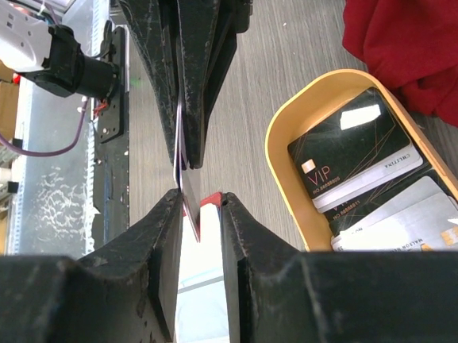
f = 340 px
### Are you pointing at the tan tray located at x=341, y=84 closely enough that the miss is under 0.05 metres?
No.

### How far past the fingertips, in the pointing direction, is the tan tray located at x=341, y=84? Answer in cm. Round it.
Roughly 13 centimetres.

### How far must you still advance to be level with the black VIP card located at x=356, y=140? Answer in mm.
Roughly 96 millimetres.

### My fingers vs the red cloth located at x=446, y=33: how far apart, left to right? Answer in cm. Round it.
16 centimetres right.

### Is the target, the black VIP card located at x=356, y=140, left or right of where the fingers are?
Right.

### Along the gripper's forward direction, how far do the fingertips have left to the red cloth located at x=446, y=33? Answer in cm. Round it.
Roughly 13 centimetres.

